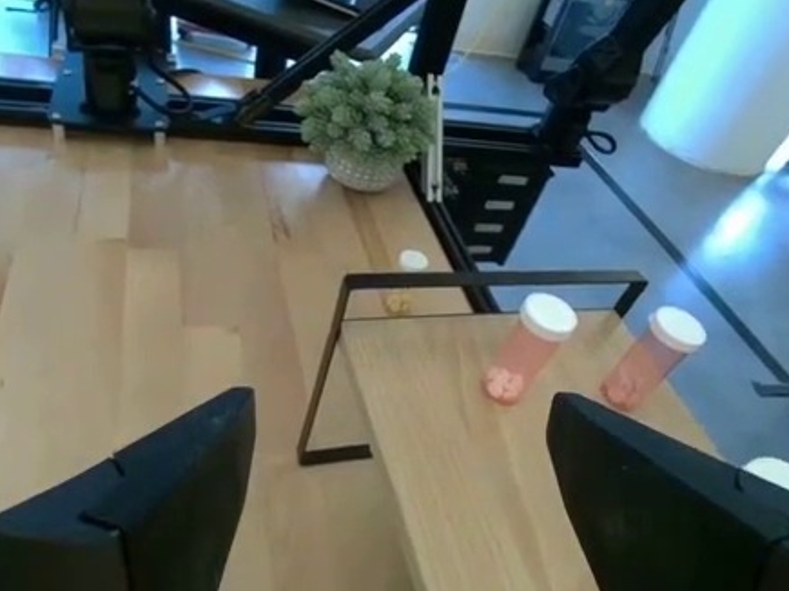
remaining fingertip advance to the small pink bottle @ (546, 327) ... 17.8 cm
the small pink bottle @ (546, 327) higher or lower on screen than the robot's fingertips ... higher
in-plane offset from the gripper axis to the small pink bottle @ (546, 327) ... right 8.6 cm, then down 4.8 cm
